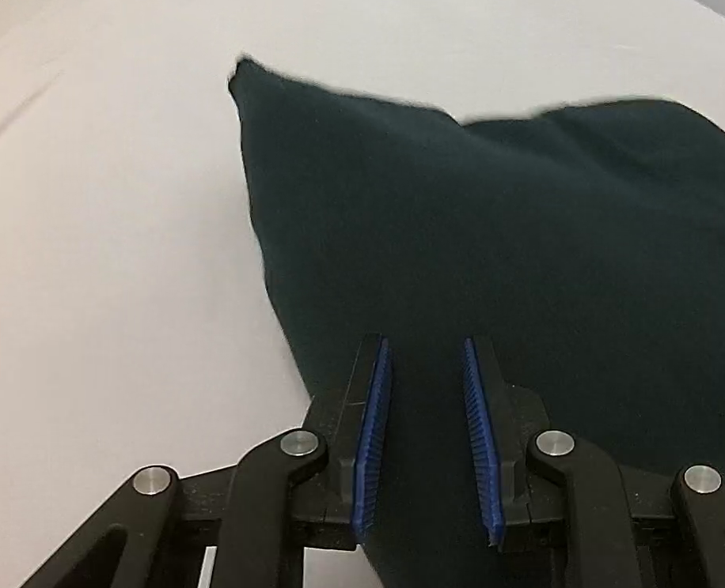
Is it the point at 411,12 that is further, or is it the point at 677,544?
the point at 411,12

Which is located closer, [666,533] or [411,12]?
[666,533]

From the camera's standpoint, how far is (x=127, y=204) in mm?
248

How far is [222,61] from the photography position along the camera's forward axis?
0.331m

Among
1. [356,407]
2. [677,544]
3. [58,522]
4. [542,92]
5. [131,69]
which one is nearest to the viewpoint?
[677,544]

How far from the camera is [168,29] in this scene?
0.390 meters

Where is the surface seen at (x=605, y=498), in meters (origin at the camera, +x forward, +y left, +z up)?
(0.065, -0.036, -0.033)

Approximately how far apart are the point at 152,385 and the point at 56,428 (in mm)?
53

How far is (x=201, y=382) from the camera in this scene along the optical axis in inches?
7.01

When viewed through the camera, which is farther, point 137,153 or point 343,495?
point 137,153

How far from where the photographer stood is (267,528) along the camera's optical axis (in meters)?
0.065

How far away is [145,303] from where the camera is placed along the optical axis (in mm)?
205

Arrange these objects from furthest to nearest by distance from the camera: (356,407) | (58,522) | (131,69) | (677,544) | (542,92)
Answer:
(131,69) → (542,92) → (58,522) → (356,407) → (677,544)

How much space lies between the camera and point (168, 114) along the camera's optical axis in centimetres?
29.6

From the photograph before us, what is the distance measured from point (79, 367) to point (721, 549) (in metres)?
0.223

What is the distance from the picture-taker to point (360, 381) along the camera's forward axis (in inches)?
4.04

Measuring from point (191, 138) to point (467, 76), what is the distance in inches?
6.79

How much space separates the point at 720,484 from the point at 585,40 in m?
0.319

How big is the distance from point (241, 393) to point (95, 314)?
89mm

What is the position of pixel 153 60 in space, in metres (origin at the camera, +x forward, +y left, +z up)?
(0.354, 0.184, 0.188)

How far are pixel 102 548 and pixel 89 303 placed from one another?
0.577 ft

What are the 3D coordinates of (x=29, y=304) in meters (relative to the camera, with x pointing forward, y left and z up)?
(0.215, 0.175, -0.012)

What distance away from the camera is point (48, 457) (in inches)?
6.53
